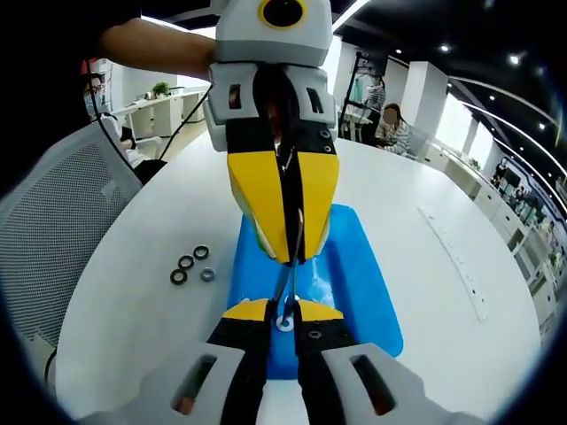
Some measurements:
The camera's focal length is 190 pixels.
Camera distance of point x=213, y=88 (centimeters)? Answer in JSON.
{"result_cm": 8.4}
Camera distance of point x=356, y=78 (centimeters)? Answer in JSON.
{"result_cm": 137.6}
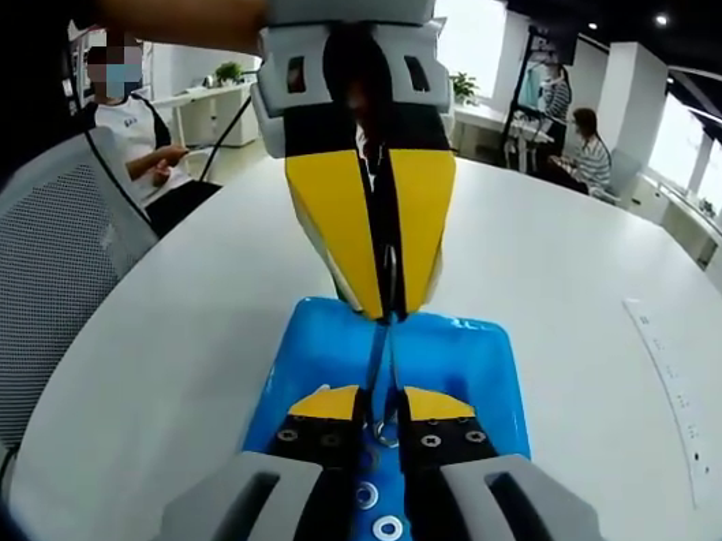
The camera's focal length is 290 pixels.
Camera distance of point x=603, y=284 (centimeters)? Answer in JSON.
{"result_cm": 28.1}
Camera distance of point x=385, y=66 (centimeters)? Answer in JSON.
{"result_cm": 9.3}
